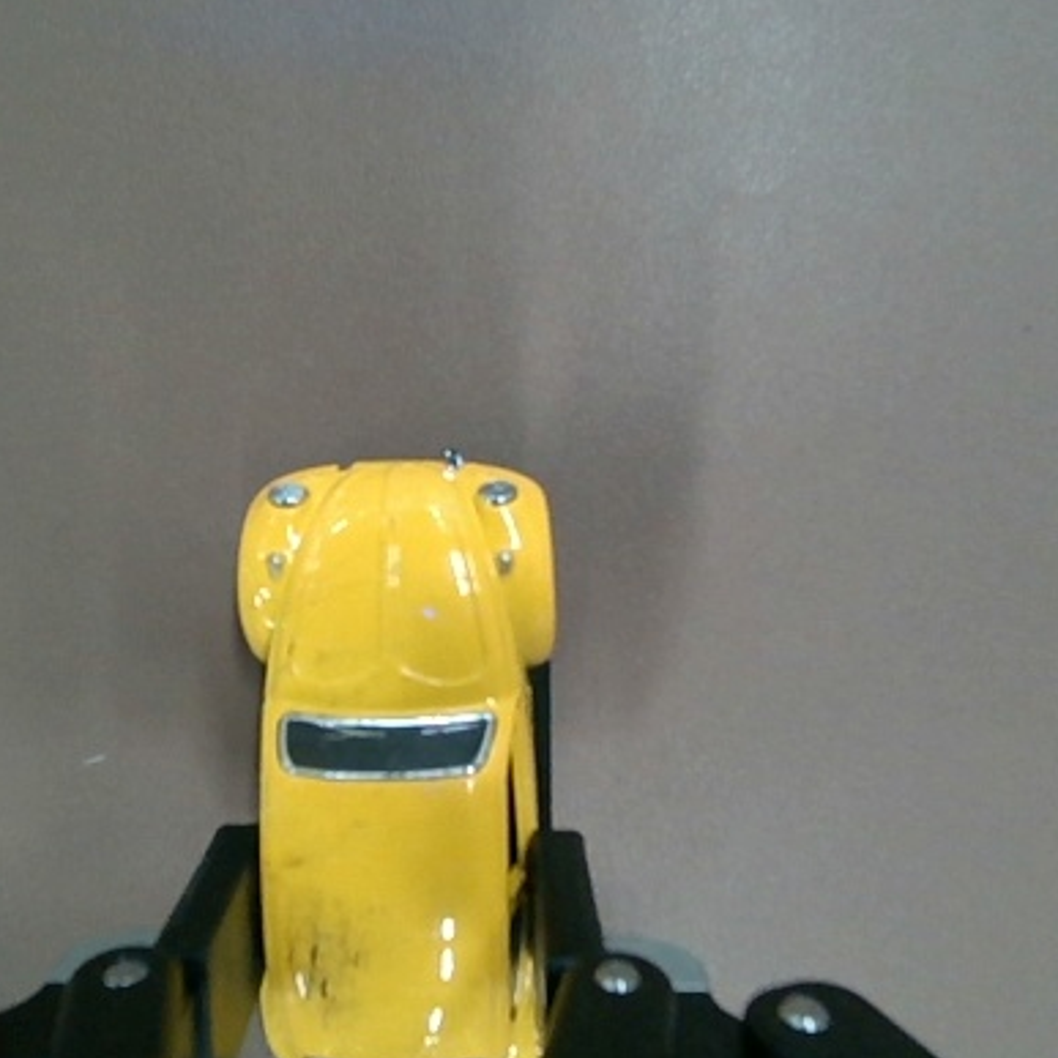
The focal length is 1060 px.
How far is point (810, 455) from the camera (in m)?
0.171
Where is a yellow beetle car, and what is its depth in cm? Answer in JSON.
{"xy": [392, 575], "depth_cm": 14.7}
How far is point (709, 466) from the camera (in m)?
0.171
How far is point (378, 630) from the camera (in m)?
0.146
